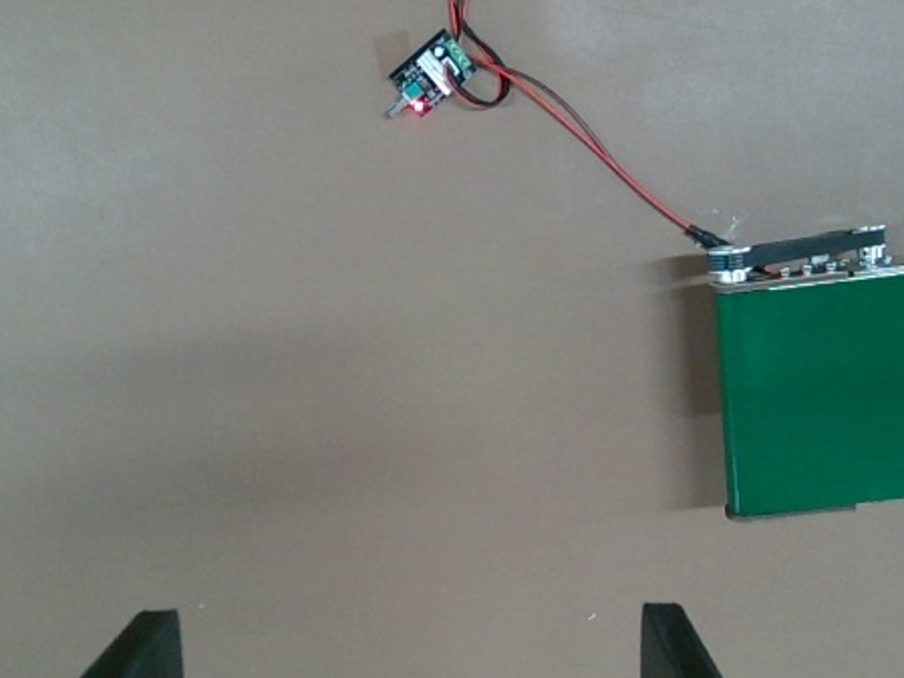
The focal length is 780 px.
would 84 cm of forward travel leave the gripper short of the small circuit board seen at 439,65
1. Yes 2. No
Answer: 2. No
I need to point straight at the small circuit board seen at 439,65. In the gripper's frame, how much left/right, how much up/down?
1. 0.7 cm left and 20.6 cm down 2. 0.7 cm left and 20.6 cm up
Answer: 2. 0.7 cm left and 20.6 cm up
